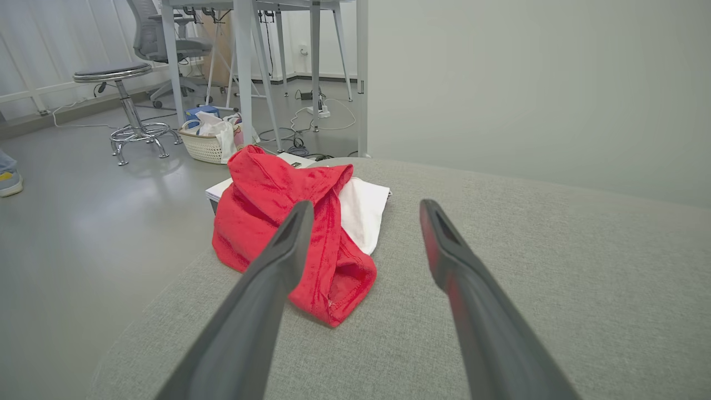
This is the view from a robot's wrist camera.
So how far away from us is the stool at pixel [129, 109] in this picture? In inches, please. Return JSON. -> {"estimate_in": 53.4}
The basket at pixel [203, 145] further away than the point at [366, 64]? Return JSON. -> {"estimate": true}
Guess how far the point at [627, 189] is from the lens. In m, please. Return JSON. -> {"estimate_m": 0.588}
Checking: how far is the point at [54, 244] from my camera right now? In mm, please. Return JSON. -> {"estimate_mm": 919}
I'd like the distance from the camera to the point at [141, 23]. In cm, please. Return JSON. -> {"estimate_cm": 190.7}
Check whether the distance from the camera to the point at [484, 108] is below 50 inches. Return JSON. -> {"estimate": true}
